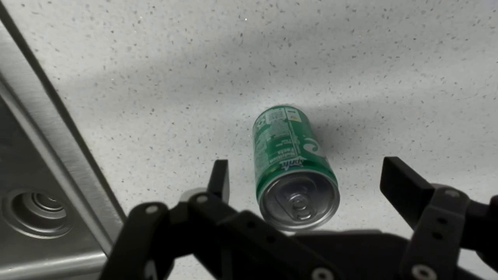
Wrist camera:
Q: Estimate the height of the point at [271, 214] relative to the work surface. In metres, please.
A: ~0.104 m
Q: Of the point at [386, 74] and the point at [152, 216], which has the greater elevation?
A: the point at [152, 216]
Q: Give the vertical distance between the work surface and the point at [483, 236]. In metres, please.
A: ~0.177 m
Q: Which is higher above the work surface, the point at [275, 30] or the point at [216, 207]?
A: the point at [216, 207]
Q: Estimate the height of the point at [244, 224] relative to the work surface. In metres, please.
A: ~0.179 m
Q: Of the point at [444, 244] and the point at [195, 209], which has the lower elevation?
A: the point at [195, 209]
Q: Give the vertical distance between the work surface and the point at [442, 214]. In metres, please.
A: ~0.181 m
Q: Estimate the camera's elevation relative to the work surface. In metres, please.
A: ~0.243 m
